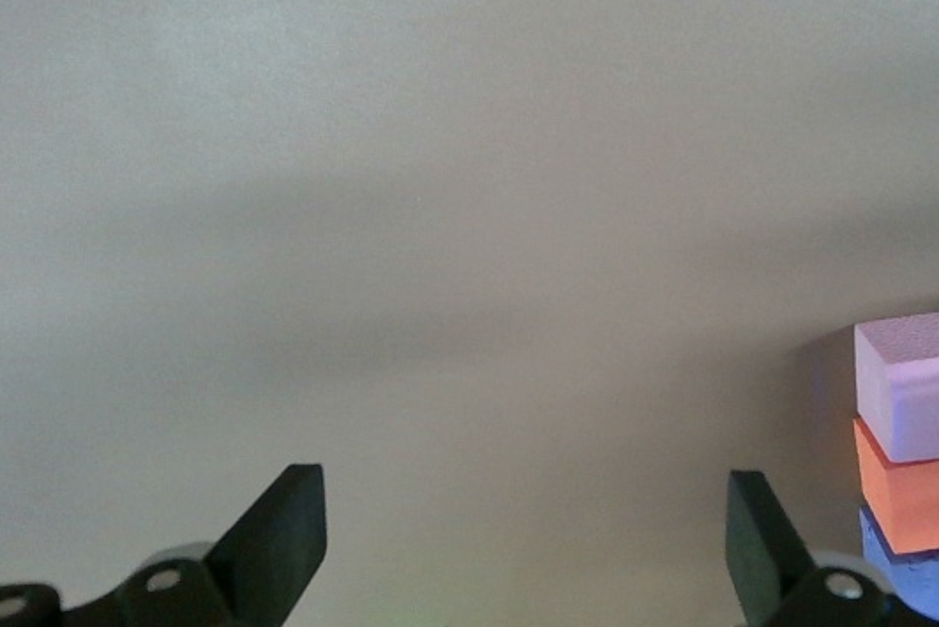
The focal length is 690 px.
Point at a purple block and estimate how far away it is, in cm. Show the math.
Position in the image: (927, 370)
Edges: (923, 315), (938, 457)
Apparent size = sqrt((938 - 923)**2 + (457 - 315)**2) = 143 px
Physical size ~ 8.2 cm
Depth = focal length * physical size / apparent size = 690 * 8.2 / 143 = 39.6 cm
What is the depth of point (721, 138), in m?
0.399
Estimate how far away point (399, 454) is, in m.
0.481
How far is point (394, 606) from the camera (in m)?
0.522
